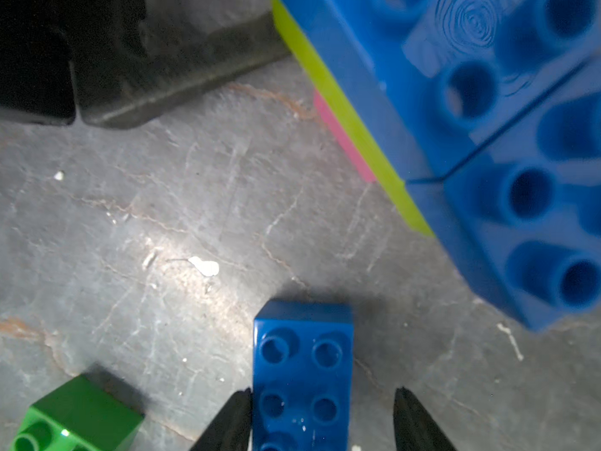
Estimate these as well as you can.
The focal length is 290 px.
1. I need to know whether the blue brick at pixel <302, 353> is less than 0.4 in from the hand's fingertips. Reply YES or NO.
NO
